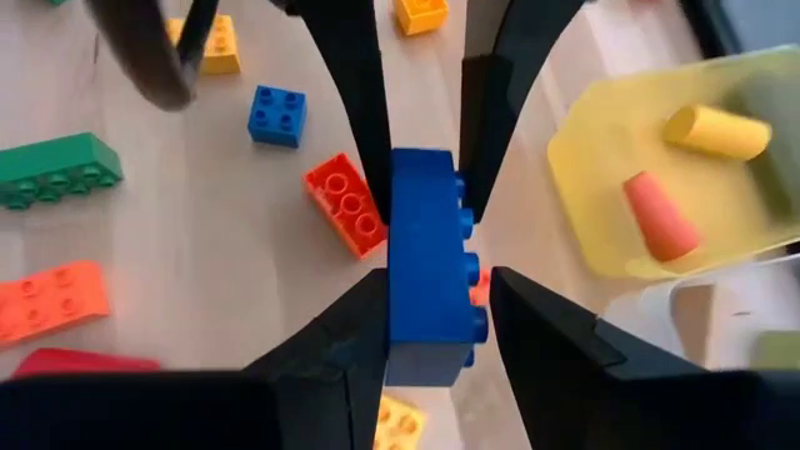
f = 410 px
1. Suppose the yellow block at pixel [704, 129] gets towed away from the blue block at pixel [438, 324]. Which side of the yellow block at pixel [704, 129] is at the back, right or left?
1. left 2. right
1
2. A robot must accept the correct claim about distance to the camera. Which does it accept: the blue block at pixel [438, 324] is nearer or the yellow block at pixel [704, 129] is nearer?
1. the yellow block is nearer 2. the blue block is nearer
2
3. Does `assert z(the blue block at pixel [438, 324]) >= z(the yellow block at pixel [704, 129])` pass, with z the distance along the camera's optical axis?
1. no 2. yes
1
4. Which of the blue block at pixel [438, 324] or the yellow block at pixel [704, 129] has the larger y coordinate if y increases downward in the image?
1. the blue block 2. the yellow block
1
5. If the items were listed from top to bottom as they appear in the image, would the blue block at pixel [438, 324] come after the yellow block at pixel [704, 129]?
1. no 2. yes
2
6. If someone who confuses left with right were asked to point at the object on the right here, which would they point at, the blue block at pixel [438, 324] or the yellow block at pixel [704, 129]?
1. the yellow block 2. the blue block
2
